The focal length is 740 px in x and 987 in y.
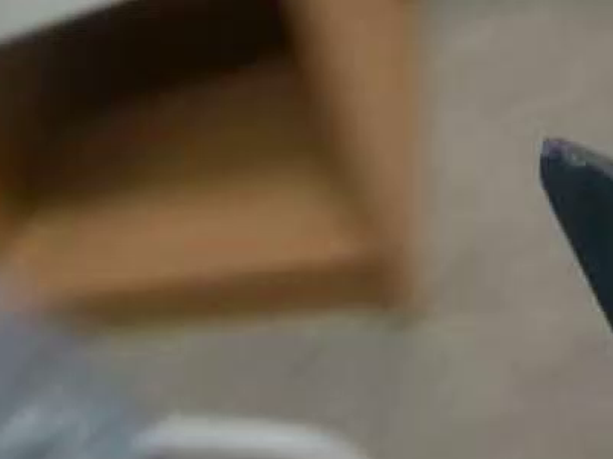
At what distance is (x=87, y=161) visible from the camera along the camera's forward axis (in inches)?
29.05

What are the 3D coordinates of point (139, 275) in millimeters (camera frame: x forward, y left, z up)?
(638, 147, -31)

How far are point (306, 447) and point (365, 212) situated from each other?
143mm

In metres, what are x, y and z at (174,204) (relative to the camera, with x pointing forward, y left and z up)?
(0.667, 0.121, 0.017)

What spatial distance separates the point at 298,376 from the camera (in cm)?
62.2

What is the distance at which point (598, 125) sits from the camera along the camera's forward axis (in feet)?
2.18

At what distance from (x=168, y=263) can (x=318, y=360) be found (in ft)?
0.46

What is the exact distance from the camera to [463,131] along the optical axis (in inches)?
27.72

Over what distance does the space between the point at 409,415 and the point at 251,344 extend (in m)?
0.14

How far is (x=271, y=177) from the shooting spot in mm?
650

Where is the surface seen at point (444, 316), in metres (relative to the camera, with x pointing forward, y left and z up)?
(0.613, -0.105, -0.049)

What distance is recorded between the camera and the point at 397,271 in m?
0.61

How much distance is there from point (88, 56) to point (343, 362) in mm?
427

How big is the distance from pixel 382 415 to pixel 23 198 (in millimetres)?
403

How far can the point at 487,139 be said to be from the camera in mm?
692

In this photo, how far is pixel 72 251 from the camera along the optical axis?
67.4 centimetres

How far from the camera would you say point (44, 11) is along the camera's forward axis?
0.47 meters

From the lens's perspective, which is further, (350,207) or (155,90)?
(155,90)

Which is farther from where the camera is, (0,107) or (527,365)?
(0,107)

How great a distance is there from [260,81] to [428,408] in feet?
0.93
